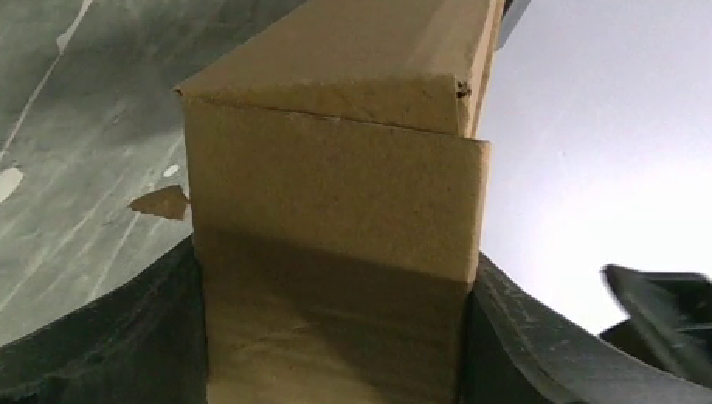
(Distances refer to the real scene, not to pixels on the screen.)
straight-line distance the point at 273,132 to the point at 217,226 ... 2.2 cm
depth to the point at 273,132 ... 11.5 cm
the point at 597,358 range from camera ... 8.3 cm
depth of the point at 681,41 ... 71.6 cm
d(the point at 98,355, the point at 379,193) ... 5.2 cm
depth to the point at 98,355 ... 8.3 cm
